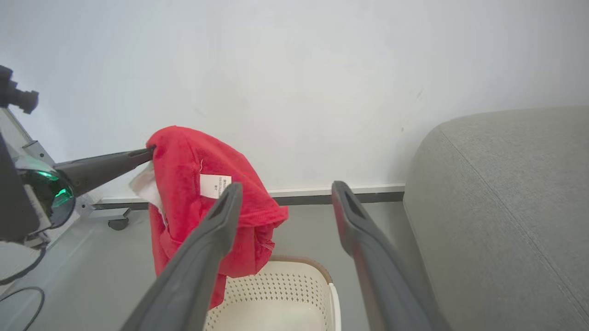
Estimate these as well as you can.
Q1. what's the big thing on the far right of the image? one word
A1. sofa

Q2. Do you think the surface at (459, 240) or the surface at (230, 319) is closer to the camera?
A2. the surface at (459, 240)

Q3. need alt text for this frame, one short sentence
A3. A robot gripper holds a red garment over a white laundry basket beside a grey sofa.

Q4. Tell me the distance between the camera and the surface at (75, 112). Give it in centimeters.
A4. 67.7 cm

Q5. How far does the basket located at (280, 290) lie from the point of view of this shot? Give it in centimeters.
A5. 48.7 cm

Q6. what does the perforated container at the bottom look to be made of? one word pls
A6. plastic

